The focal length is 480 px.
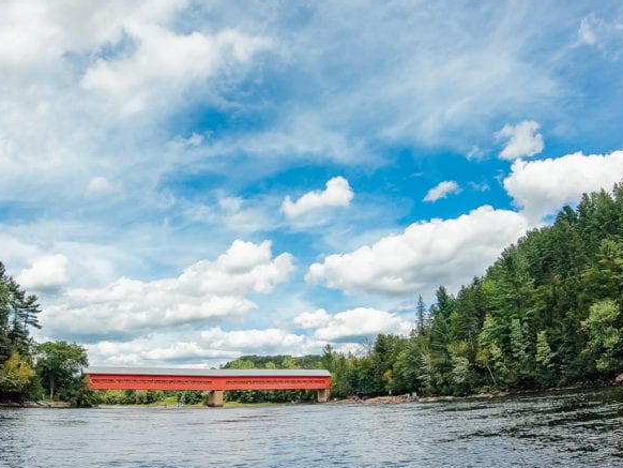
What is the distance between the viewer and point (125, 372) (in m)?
69.2

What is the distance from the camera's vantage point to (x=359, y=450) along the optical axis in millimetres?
19240

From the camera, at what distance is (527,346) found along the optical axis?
83.0 meters

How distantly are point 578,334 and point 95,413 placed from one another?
69.0 m

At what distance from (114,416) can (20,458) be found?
50.2 metres

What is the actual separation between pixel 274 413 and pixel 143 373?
2253cm

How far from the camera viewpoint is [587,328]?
2707 inches

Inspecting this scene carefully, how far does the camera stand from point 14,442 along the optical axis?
782 inches

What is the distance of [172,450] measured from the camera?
65.0 feet

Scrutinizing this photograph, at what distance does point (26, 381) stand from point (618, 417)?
77034 mm

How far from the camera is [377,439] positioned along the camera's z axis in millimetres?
23408

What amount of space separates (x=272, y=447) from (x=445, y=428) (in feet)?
33.0

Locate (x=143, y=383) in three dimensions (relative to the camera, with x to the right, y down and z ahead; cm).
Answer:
(-2583, 2309, 6877)

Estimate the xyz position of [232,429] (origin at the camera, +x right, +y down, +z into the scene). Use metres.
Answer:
(-5.84, 14.46, 33.52)

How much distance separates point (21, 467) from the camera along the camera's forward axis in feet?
42.9

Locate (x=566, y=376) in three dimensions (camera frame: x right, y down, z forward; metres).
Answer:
(33.98, 20.18, 71.53)

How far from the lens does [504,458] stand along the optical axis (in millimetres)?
14812

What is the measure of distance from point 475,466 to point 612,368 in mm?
59817
